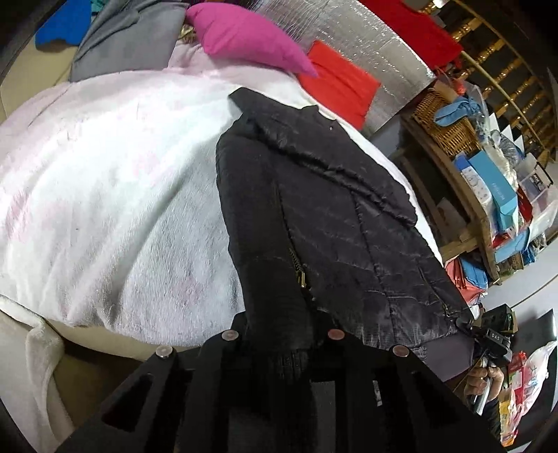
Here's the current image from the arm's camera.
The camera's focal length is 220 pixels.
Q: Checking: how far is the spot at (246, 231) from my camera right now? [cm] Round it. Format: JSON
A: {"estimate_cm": 15}
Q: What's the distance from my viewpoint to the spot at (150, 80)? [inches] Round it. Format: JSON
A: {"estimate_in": 11}
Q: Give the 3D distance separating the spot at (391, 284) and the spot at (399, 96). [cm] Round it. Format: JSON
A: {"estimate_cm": 115}
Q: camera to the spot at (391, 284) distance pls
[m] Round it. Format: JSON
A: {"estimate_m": 0.27}
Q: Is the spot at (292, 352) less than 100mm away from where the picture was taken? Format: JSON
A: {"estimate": true}
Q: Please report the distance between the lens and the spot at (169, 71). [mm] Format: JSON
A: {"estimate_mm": 349}
